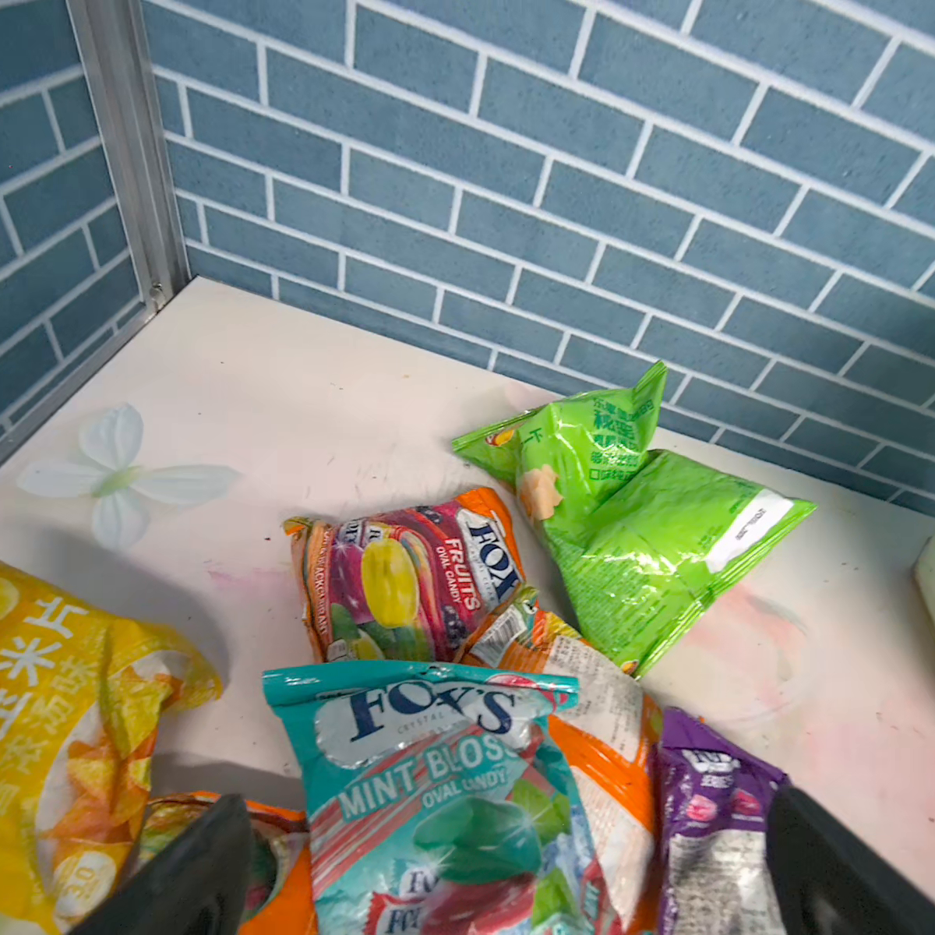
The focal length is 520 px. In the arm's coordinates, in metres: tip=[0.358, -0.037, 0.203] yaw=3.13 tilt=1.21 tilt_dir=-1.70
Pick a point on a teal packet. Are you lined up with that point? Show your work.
Teal packet: at (434, 795)
Where the gripper would land, going straight down: (400, 897)
Gap right in the image ≈ 0.006 m
Gap up in the image ≈ 0.027 m
Image right, in the arm's axes = (cos(yaw), sin(yaw)) = (cos(3.13), sin(3.13)) = (-1.000, 0.012)
Image up, in the arm's axes = (-sin(yaw), cos(yaw)) = (-0.012, -1.000)
Move = gap right · image right + gap up · image up = 0.006 · (-1.000, 0.012) + 0.027 · (-0.012, -1.000) = (-0.006, -0.027) m
New position = tip + move = (0.358, -0.037) + (-0.006, -0.027) = (0.352, -0.064) m
Length of the move = √((-0.006)² + (-0.027)²) = 0.028 m
Lined up (within 0.02 m)? 0.028 ≥ 0.02, so no
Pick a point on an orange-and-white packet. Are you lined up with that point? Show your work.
Orange-and-white packet: at (603, 714)
Where the gripper would land, going straight down: (400, 897)
Gap right in the image ≈ 0.096 m
Gap up in the image ≈ 0.077 m
Image right, in the arm's axes = (cos(yaw), sin(yaw)) = (cos(3.13), sin(3.13)) = (-1.000, 0.012)
Image up, in the arm's axes = (-sin(yaw), cos(yaw)) = (-0.012, -1.000)
Move = gap right · image right + gap up · image up = 0.096 · (-1.000, 0.012) + 0.077 · (-0.012, -1.000) = (-0.097, -0.076) m
New position = tip + move = (0.358, -0.037) + (-0.097, -0.076) = (0.261, -0.113) m
Length of the move = √((-0.097)² + (-0.076)²) = 0.123 m
Lined up (within 0.02 m)? 0.123 ≥ 0.02, so no
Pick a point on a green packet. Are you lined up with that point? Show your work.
Green packet: at (636, 519)
Where the gripper would land, going straight down: (400, 897)
Gap right in the image ≈ 0.113 m
Gap up in the image ≈ 0.173 m
Image right, in the arm's axes = (cos(yaw), sin(yaw)) = (cos(3.13), sin(3.13)) = (-1.000, 0.012)
Image up, in the arm's axes = (-sin(yaw), cos(yaw)) = (-0.012, -1.000)
Move = gap right · image right + gap up · image up = 0.113 · (-1.000, 0.012) + 0.173 · (-0.012, -1.000) = (-0.115, -0.172) m
New position = tip + move = (0.358, -0.037) + (-0.115, -0.172) = (0.243, -0.209) m
Length of the move = √((-0.115)² + (-0.172)²) = 0.207 m
Lined up (within 0.02 m)? 0.207 ≥ 0.02, so no
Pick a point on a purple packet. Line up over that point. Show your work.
Purple packet: at (710, 809)
Where the gripper would land, going straight down: (400, 897)
Gap right in the image ≈ 0.146 m
Gap up in the image ≈ 0.038 m
Image right, in the arm's axes = (cos(yaw), sin(yaw)) = (cos(3.13), sin(3.13)) = (-1.000, 0.012)
Image up, in the arm's axes = (-sin(yaw), cos(yaw)) = (-0.012, -1.000)
Move = gap right · image right + gap up · image up = 0.146 · (-1.000, 0.012) + 0.038 · (-0.012, -1.000) = (-0.146, -0.036) m
New position = tip + move = (0.358, -0.037) + (-0.146, -0.036) = (0.212, -0.073) m
Length of the move = √((-0.146)² + (-0.036)²) = 0.150 m
Already lined up (within 0.02 m)? 0.150 ≥ 0.02, so no
